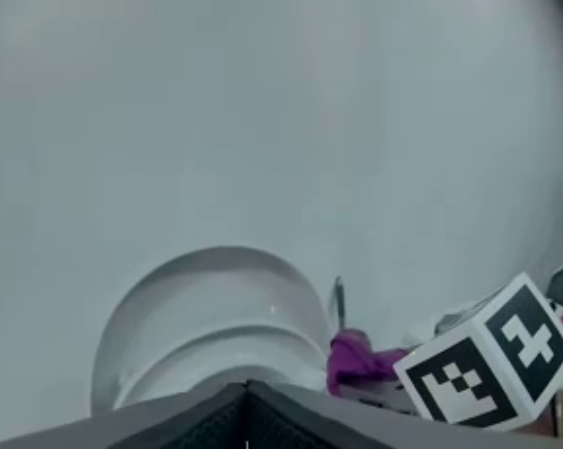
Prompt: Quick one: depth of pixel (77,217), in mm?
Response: 540

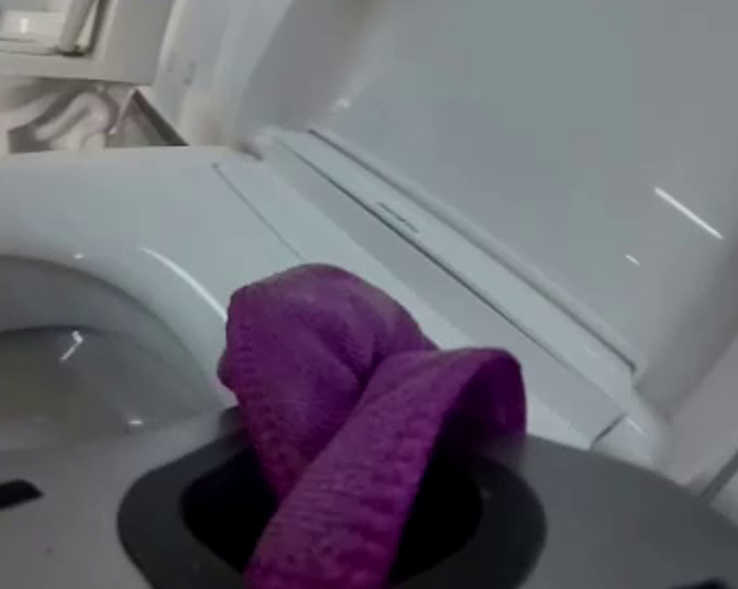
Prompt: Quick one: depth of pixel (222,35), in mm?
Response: 855

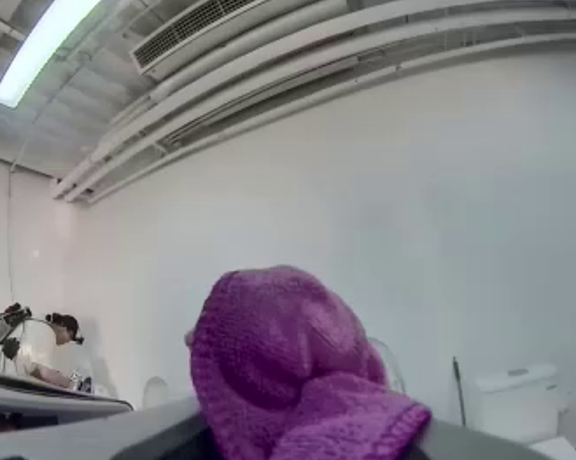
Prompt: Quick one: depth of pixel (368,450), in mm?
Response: 58

